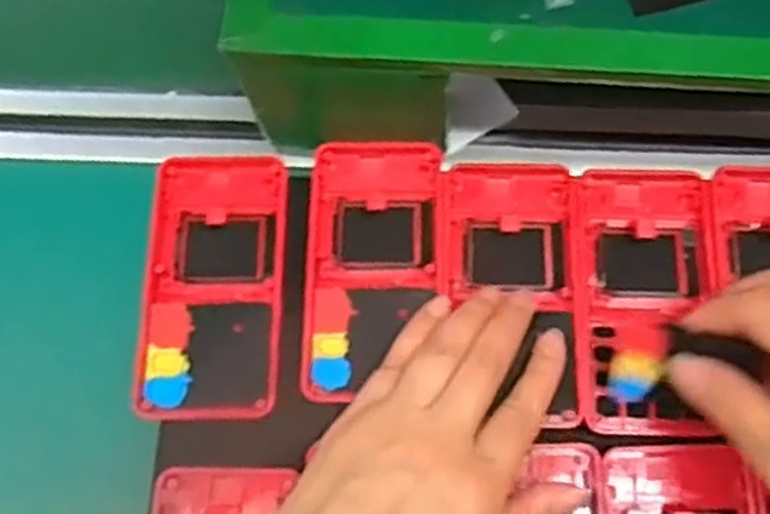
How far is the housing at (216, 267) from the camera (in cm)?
40.6
